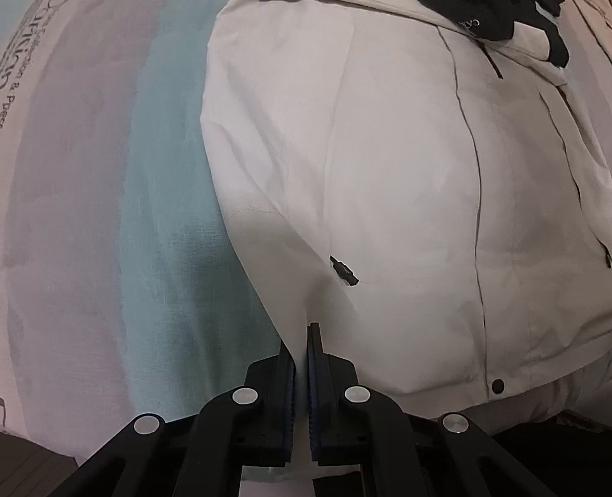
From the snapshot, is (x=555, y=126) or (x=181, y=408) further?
(x=555, y=126)

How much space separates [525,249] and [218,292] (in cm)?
31.1

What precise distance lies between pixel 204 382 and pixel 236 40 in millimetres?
327

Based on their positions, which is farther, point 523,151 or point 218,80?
point 523,151

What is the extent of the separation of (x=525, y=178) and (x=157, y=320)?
418 millimetres

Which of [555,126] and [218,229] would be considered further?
[555,126]

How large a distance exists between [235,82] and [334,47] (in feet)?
0.369

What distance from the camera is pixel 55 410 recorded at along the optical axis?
22.6 cm

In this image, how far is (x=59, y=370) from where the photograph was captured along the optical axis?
225 mm

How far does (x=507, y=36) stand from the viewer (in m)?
0.300

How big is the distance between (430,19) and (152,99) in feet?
1.168

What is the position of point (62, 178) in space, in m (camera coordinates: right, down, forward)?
(-0.240, -0.072, 0.234)

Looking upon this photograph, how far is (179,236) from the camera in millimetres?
251

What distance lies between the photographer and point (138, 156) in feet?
0.819

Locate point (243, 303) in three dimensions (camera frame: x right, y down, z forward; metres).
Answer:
(-0.052, 0.045, 0.252)

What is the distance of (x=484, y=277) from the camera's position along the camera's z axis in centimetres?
25.4

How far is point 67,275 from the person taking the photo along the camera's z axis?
0.758 ft

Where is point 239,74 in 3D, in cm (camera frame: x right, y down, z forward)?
(-6.0, -15.9, 24.9)

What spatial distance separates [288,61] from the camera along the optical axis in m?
0.261

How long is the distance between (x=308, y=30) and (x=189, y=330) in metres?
0.317

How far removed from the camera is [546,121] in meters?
0.326
